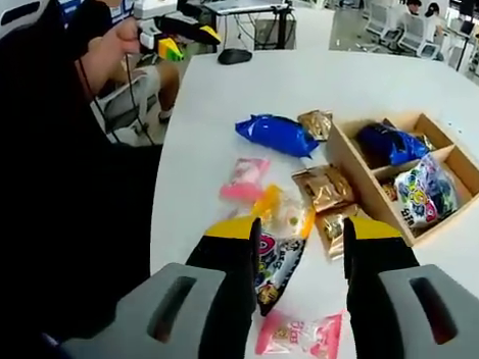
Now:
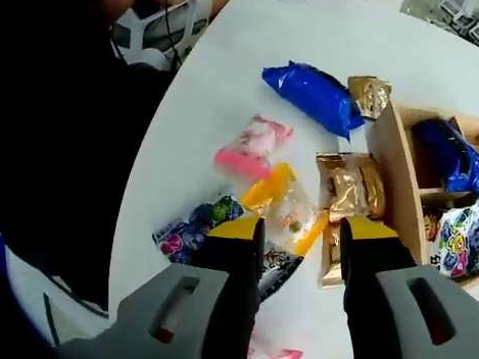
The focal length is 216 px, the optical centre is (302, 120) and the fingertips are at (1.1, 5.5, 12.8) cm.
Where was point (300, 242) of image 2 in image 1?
[302, 230]
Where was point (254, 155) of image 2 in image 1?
[248, 184]
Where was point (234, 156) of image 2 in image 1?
[234, 188]
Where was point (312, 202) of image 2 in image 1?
[300, 203]
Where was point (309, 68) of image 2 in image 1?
[267, 116]
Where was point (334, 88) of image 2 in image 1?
[289, 125]
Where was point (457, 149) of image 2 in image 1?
[389, 136]
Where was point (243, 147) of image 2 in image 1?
[239, 180]
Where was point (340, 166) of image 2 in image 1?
[311, 177]
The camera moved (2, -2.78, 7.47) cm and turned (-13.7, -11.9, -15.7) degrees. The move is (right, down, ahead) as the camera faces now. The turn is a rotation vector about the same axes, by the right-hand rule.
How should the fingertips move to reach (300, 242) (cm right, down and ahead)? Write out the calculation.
In image 1: (302, 230)
Lens distortion: significant, but it mostly cancels in the depth
Corrected for the turn = (302, 230) rotated by (13.7, 11.9, 15.7) degrees = (324, 174)
Parallax in y = 174 - 242 = -68 px
Pixels from centre = 174 - 120 = 54 px
Depth = (focal length * move down - pixels from centre * move ahead) / parallax = (216 * (-2.78) - 54 * 7.47) / (-68) = (-600.48 - 403.38) / (-68) = -1003.86 / (-68) = 14.8 cm
Right of the camera ≈ -0.1 cm
Down from the camera ≈ 9.5 cm
From the fingertips = (right, down, depth) - fingertips = (-0.1, 9.5, 14.8) - (1.1, 5.5, 12.8) = (-1.2, 4.0, 2.0) cm
Would closing now pinch that exact spot? no
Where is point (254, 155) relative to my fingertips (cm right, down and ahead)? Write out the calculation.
In image 1: (248, 184)
Lens distortion: small
Corrected for the turn = (248, 184) rotated by (13.7, 11.9, 15.7) degrees = (287, 120)
Parallax in y = 120 - 155 = -35 px
Pixels from centre = 120 - 120 = 0 px
Depth = (focal length * move down - pixels from centre * move ahead) / parallax = (216 * (-2.78) - 0 * 7.47) / (-35) = (-600.48 - 0) / (-35) = -600.48 / (-35) = 17.2 cm
Right of the camera ≈ -3.9 cm
Down from the camera ≈ 2.9 cm
From the fingertips = (right, down, depth) - fingertips = (-3.9, 2.9, 17.2) - (1.1, 5.5, 12.8) = (-5.0, -2.6, 4.4) cm
Would closing now pinch that exact spot? no
